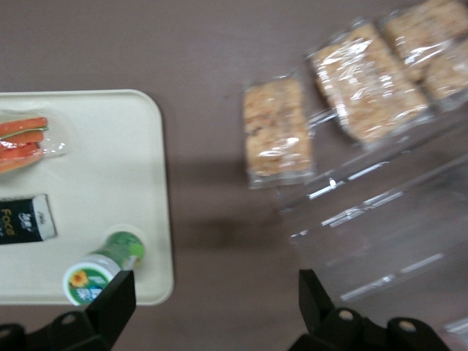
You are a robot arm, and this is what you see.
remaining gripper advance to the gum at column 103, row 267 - 5 in
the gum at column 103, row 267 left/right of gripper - Left
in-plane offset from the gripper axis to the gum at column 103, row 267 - Left by 5 in / down by 2 in
